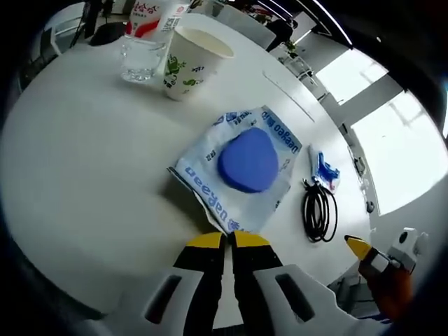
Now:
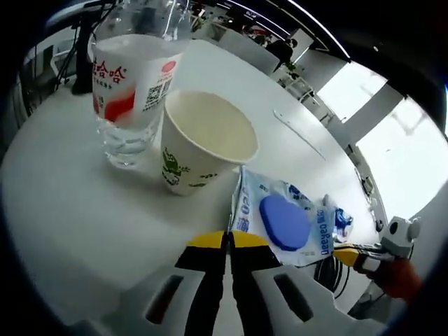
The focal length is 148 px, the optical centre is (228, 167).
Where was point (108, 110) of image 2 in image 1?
[138, 30]
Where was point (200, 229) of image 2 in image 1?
[188, 124]
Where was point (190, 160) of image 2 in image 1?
[187, 55]
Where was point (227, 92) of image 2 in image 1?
hidden
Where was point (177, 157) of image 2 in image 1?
[178, 57]
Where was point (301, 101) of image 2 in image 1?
[299, 79]
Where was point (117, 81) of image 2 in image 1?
[151, 12]
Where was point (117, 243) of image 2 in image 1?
[116, 126]
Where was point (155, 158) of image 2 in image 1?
[158, 78]
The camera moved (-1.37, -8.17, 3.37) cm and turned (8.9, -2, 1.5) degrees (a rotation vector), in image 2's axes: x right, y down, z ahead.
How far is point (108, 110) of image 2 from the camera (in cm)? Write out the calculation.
Same point in image 1: (138, 30)
Lens distortion: too large to triangulate
Depth ≈ 6.2 cm
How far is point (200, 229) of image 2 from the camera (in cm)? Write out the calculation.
Same point in image 1: (188, 124)
Lens distortion: too large to triangulate
Depth ≈ 13.2 cm
